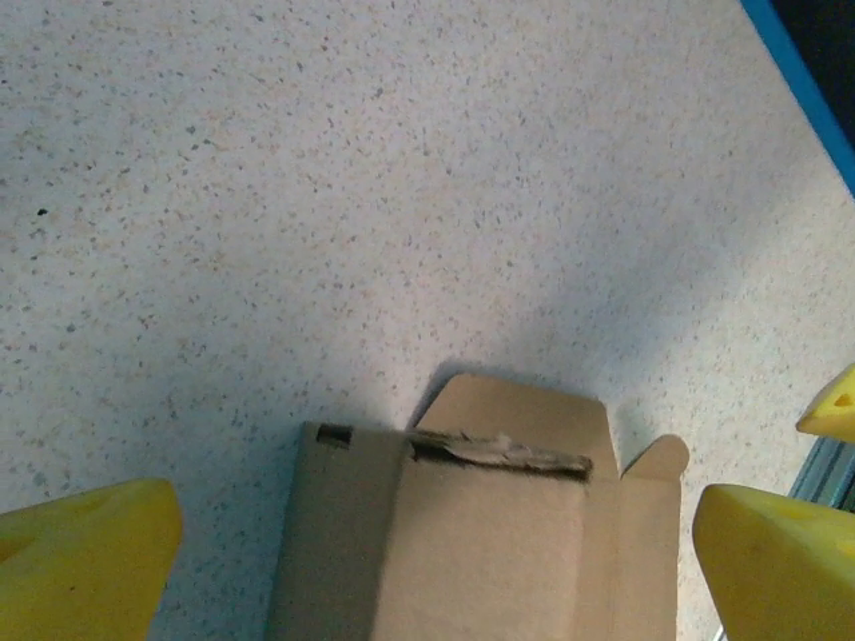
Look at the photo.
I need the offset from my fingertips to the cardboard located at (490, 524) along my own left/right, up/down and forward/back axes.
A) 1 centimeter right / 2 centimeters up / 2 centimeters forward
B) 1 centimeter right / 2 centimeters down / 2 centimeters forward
B)

